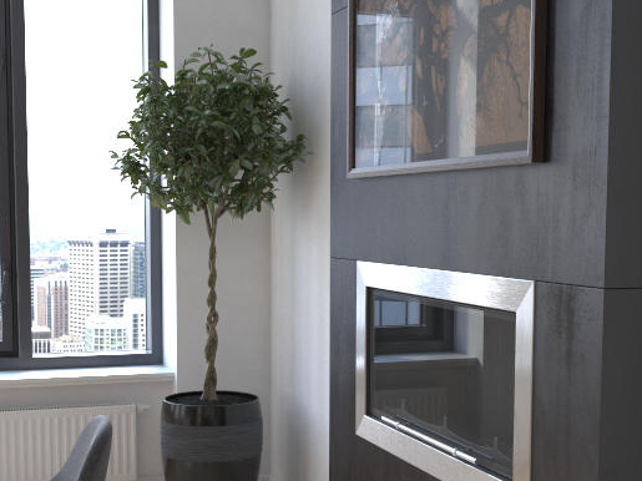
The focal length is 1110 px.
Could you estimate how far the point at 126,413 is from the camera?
16.5 feet

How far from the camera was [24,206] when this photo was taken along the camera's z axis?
5.15m

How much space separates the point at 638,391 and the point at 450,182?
77 centimetres

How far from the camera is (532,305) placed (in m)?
2.24

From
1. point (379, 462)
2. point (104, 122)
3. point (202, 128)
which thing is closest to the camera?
point (379, 462)

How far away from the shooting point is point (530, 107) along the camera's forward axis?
2211 mm

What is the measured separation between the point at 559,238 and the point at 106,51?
3.67 metres

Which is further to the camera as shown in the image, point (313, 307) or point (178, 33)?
point (178, 33)

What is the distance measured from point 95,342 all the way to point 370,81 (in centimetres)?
281

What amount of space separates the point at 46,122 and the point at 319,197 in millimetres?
1567

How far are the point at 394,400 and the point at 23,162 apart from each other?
281cm

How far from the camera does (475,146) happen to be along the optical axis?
2.46 m

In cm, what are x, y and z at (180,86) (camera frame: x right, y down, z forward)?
(-58, -63, 458)

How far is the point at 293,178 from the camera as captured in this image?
4.84 meters

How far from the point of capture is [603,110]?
2018 millimetres

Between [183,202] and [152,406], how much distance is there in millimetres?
1181

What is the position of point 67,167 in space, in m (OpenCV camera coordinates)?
(-1.22, -0.35, 5.34)

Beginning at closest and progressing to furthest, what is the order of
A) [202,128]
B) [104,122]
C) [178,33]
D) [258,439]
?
[202,128] → [258,439] → [178,33] → [104,122]

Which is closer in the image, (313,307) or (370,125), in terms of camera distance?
(370,125)

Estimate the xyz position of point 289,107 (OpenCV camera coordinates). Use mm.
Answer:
(-136, -577, 4886)

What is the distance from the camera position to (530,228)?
226 centimetres

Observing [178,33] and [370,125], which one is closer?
[370,125]

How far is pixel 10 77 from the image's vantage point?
5223 mm
